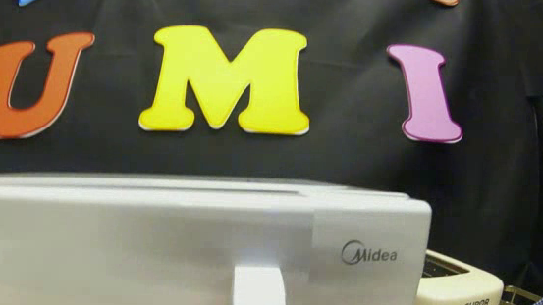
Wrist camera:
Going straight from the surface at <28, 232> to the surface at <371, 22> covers 31.2 inches.
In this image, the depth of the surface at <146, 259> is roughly 4.6 inches.
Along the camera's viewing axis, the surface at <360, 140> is 24.1 inches out.
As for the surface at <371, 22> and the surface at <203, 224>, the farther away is the surface at <371, 22>.
